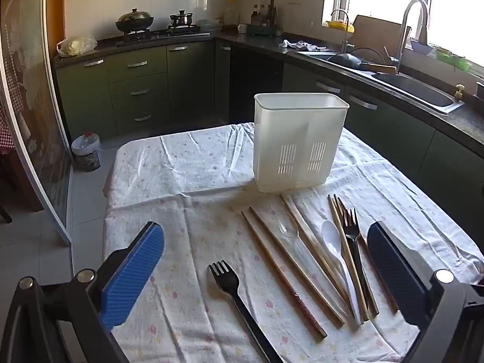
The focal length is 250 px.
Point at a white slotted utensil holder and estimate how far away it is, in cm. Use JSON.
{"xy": [299, 142], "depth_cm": 37.9}
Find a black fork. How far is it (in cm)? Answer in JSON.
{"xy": [353, 238], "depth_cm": 34.0}
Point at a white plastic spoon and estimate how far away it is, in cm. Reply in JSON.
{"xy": [333, 238], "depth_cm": 34.4}
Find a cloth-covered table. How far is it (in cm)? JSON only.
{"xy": [187, 354], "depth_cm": 19.0}
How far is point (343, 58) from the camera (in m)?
1.13
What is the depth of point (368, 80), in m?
0.87
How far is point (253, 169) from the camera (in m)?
0.45
